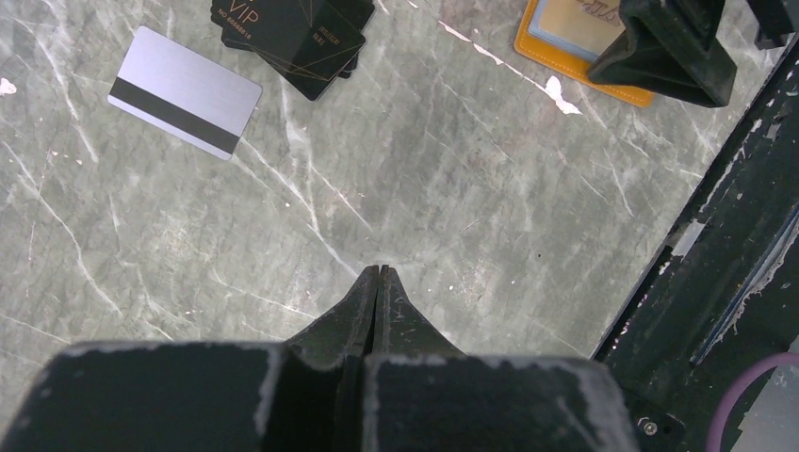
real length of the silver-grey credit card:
0.086 meters
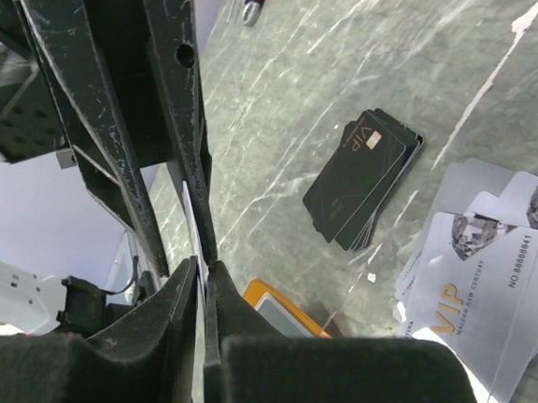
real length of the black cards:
0.096 meters
